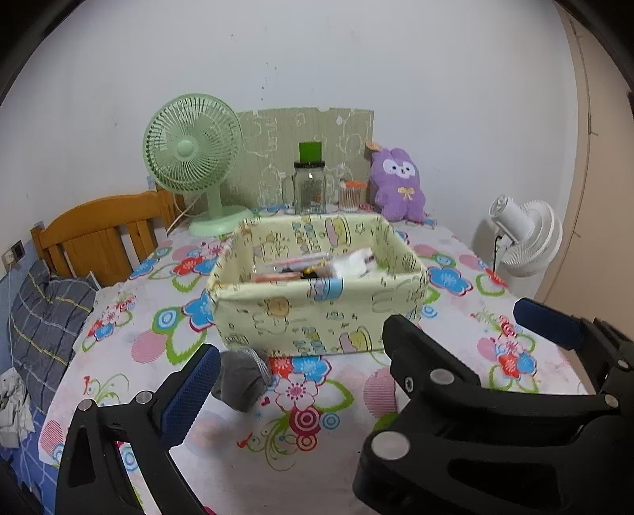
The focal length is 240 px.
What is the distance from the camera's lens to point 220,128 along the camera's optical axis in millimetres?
365

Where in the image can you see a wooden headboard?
(99, 234)

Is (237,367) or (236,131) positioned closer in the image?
(237,367)

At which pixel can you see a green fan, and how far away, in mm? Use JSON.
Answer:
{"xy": [190, 159], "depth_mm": 374}

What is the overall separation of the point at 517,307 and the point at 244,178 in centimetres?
67.1

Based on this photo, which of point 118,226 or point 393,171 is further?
point 118,226

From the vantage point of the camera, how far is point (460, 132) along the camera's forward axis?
0.571 m

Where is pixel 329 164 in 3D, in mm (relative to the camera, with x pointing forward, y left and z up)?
(622, -28, 308)

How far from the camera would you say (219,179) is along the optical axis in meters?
0.440

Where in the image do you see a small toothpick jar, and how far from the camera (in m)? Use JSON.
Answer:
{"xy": [351, 194], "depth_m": 0.589}

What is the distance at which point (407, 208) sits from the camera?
0.549 meters

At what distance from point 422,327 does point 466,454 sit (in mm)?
256

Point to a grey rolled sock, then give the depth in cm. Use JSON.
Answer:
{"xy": [242, 376], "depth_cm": 18.0}

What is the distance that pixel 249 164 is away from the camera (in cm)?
59.8

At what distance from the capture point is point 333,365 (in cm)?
23.6

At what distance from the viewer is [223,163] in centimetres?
41.4

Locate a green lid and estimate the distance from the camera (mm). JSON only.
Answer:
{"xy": [310, 152], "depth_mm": 484}

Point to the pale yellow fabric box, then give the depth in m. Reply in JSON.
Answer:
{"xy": [301, 317], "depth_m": 0.205}

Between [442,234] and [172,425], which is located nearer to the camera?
[172,425]

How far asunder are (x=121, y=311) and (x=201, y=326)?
0.165m

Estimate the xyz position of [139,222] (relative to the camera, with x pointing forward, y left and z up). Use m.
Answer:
(0.605, 0.573, 0.174)

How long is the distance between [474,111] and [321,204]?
0.612 metres

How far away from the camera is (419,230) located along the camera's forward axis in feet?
1.712
